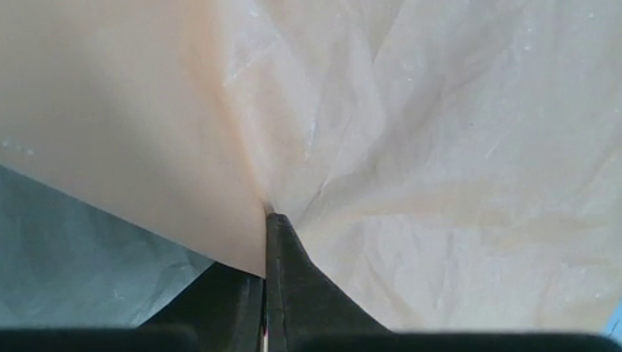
| the surface at 363,268 minus the surface at 349,315 depth | 0.104 meters |
| farther from camera (the surface at 299,159 vs the surface at 417,299) | The surface at 417,299 |
| 3D dist the surface at 349,315 to the surface at 457,150 | 0.126 meters |
| the surface at 219,103 depth estimate | 0.135 meters |
